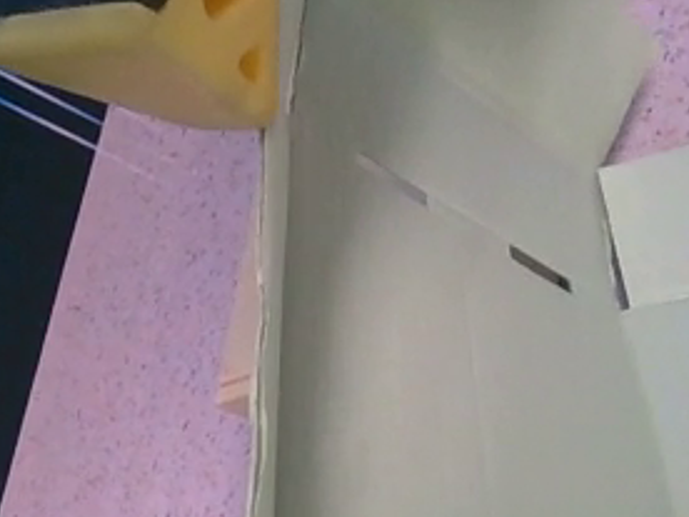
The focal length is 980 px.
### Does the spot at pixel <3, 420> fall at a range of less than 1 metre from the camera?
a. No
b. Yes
b. Yes

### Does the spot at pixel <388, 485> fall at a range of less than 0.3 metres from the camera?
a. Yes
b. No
a. Yes

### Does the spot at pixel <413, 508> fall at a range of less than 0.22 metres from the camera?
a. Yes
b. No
a. Yes

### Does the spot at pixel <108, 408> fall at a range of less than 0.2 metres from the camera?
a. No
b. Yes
a. No

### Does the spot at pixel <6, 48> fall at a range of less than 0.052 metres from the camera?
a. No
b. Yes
a. No

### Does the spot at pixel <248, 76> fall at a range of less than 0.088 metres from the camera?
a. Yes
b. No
b. No

